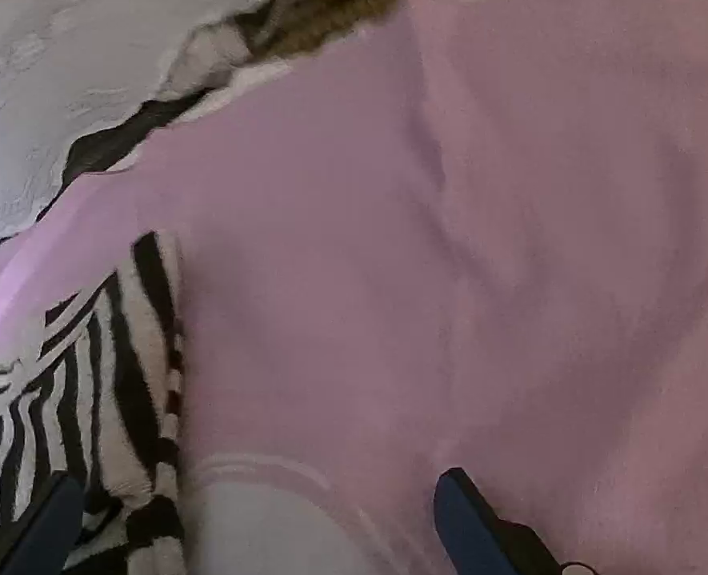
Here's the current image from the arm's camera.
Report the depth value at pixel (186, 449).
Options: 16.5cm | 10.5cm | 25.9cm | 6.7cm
16.5cm
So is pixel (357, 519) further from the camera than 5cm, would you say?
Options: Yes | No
Yes
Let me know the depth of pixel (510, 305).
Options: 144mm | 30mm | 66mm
144mm
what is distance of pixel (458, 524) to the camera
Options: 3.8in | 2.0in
3.8in
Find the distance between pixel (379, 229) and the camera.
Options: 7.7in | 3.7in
7.7in
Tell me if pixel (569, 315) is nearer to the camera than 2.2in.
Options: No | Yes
No
